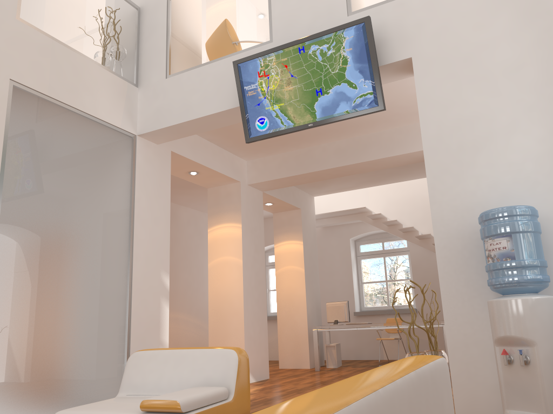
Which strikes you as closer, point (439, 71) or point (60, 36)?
point (439, 71)

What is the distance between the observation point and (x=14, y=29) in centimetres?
432

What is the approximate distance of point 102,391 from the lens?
460 centimetres

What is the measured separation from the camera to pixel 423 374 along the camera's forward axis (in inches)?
54.5

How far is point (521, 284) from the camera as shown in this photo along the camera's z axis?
302 cm

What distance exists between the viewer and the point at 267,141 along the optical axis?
6.95 metres

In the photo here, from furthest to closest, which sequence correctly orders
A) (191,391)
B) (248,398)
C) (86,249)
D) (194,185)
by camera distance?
(194,185) > (86,249) > (248,398) > (191,391)

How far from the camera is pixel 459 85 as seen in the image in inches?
153

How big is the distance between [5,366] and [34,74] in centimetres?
258

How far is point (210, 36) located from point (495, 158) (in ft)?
10.8

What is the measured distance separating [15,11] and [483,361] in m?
4.91

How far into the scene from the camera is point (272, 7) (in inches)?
195

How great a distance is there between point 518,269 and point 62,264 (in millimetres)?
3772

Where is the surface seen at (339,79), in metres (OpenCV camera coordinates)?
(0.56, -1.13, 4.25)

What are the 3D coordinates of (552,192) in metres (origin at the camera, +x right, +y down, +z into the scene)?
(1.97, -0.11, 3.43)

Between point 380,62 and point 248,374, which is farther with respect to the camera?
point 380,62

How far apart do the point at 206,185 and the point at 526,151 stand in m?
4.99

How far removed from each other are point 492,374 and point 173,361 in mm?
2243

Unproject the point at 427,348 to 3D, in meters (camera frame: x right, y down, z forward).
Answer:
(3.03, 2.85, 9.62)

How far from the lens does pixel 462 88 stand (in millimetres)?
3876

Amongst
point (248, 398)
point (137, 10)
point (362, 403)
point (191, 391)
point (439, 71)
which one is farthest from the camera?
point (137, 10)

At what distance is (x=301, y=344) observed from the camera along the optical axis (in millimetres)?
8847
